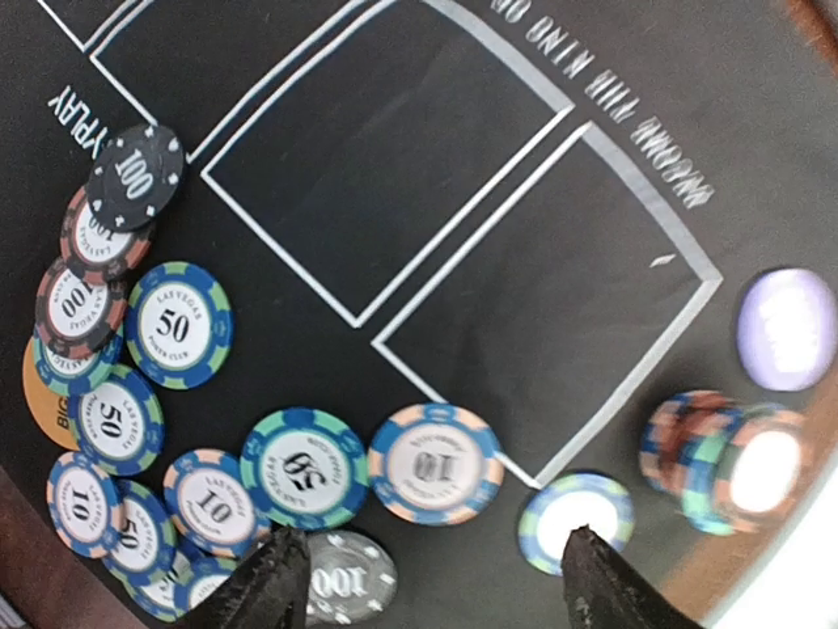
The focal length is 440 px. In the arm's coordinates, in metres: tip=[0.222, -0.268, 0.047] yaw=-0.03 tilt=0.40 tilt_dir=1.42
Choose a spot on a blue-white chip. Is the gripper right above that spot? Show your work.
Blue-white chip: pixel (118, 429)
Going straight down, the gripper lands at: (431, 491)
Offset right in the image ≈ -0.105 m
Offset up in the image ≈ 0.019 m
Image right, in the arm's axes = (cos(yaw), sin(yaw)) = (cos(-0.03), sin(-0.03)) = (1.000, -0.030)
Image up, in the arm's axes = (-sin(yaw), cos(yaw)) = (0.030, 1.000)
Move = offset right × image right + offset up × image up = -0.105 × (1.000, -0.030) + 0.019 × (0.030, 1.000) = (-0.104, 0.022) m
Target = tip + move = (0.222, -0.268) + (-0.104, 0.022) = (0.118, -0.246) m
Distance to move = √((-0.104)² + 0.022²) = 0.106 m
Lined up (within 0.02 m)? 0.106 ≥ 0.02, so no
